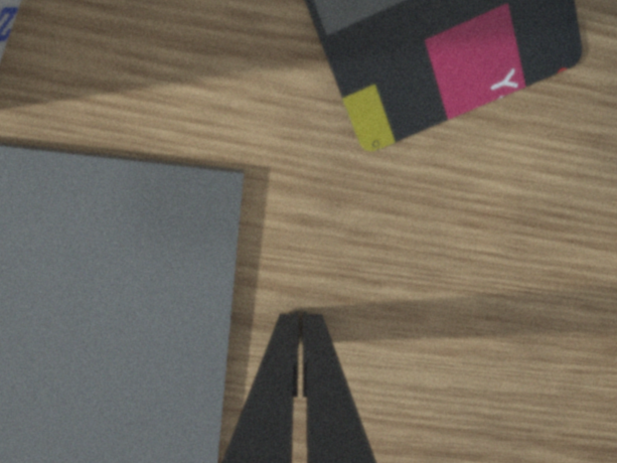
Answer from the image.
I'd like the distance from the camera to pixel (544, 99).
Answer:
~0.115m
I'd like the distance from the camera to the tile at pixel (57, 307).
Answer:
~0.127m
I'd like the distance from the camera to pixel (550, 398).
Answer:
~0.157m
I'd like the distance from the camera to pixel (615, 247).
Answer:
~0.134m
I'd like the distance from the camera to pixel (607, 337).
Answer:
~0.148m
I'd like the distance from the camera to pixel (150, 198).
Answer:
~0.116m
